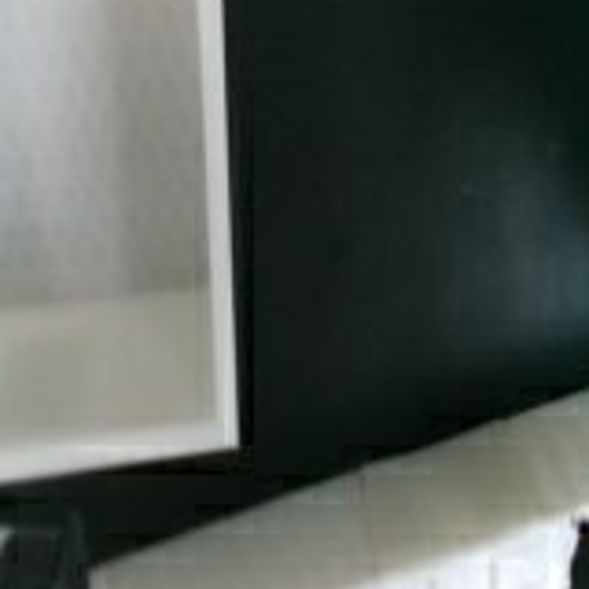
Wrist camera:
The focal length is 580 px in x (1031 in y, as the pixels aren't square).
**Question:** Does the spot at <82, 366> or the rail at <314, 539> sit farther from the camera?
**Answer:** The rail at <314, 539>.

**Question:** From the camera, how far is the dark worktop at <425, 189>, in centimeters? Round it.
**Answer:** Approximately 18 cm.

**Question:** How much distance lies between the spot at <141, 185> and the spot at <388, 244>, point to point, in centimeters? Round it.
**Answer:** Approximately 8 cm.

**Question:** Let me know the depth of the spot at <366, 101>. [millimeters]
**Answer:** Approximately 171 mm.

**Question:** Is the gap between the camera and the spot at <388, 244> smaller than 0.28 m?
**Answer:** Yes.

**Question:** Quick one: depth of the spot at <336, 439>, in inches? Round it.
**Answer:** Approximately 8 in.

